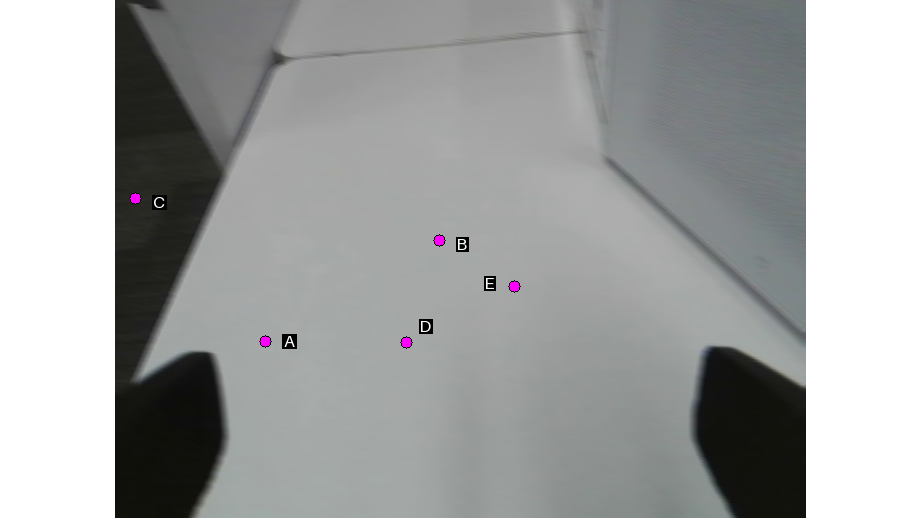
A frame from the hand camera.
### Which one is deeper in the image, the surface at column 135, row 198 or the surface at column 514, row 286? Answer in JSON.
{"estimate": "surface at column 135, row 198"}

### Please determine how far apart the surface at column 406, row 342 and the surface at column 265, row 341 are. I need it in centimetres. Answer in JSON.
{"estimate_cm": 10.6}

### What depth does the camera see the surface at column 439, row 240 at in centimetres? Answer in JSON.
{"estimate_cm": 48.7}

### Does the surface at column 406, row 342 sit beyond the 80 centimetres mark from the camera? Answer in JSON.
{"estimate": false}

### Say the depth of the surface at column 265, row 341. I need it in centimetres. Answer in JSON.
{"estimate_cm": 44.0}

